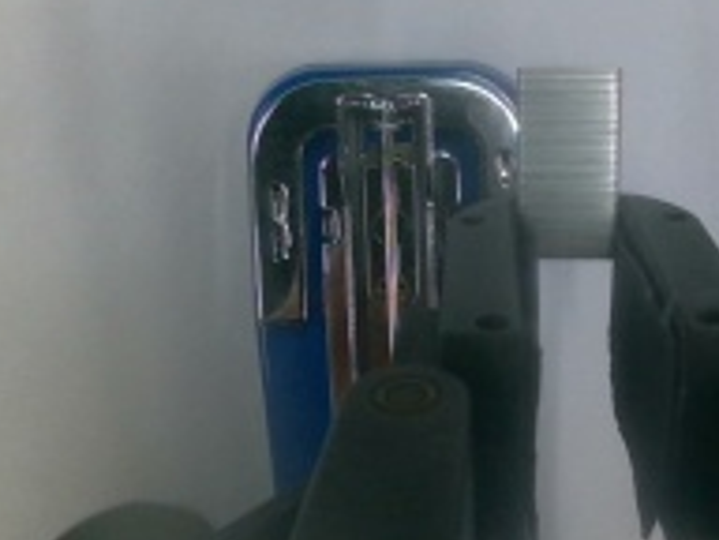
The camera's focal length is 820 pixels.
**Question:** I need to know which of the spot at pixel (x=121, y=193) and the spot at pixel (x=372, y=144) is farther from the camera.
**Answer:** The spot at pixel (x=121, y=193)

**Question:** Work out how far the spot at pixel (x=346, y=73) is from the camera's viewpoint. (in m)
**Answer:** Approximately 0.157 m

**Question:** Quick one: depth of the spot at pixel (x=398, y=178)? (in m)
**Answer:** Approximately 0.152 m

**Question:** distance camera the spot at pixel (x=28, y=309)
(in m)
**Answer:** Approximately 0.182 m

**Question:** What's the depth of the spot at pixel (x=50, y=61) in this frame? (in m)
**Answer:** Approximately 0.174 m

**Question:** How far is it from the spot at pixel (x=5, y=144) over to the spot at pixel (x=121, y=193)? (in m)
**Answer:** Approximately 0.025 m

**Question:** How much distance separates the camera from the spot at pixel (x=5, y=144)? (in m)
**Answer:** Approximately 0.177 m

